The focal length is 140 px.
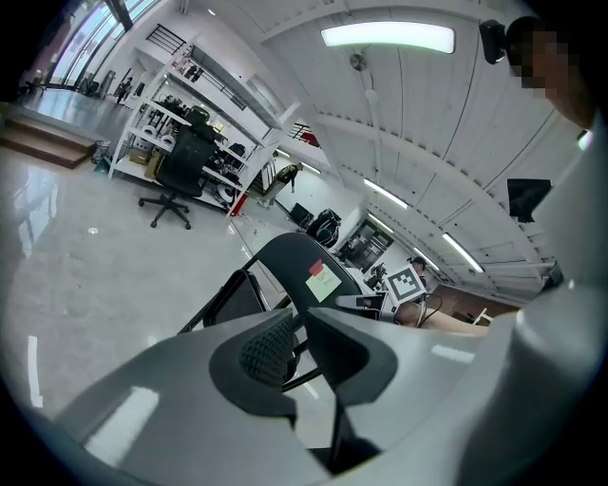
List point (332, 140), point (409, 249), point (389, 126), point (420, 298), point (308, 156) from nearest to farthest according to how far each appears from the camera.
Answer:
point (420, 298) → point (389, 126) → point (332, 140) → point (409, 249) → point (308, 156)

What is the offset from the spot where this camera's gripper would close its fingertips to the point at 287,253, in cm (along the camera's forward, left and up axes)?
(35.7, 4.4, 0.9)

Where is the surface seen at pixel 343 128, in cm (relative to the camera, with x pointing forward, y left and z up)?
(230.9, -87.5, 218.2)

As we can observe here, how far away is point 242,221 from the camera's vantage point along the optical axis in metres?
2.784

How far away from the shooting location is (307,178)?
5.618 metres

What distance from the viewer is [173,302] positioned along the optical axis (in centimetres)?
76.9

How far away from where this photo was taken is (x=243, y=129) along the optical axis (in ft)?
5.971

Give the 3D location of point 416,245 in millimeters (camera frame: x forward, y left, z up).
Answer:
(4103, -4040, -167)

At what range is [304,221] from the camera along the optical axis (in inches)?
213.74

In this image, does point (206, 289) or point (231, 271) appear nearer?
point (206, 289)

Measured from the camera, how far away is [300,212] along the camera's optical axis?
5.498 meters

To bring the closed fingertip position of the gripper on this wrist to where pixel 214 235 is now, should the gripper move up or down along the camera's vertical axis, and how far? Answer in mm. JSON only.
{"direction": "up", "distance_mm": 115}

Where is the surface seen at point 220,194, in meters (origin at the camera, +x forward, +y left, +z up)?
(2.224, 1.325, 0.796)

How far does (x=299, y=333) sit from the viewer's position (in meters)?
1.363

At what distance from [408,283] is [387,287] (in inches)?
1.75

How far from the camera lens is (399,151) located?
181.6 cm

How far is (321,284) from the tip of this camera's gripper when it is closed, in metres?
0.274

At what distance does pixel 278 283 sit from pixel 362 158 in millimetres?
3500

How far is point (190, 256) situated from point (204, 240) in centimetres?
37.8

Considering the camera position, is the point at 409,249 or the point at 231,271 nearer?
the point at 231,271

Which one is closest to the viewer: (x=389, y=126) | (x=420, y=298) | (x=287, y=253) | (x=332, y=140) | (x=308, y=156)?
(x=420, y=298)

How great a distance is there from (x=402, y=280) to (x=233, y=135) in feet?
25.420

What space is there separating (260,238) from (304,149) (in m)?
4.356

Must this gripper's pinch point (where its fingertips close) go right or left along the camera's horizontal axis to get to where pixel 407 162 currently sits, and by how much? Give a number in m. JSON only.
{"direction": "right", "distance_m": 1.989}

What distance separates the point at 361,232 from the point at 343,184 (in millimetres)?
1883

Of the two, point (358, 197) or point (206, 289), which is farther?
point (358, 197)

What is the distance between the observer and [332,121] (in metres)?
2.401
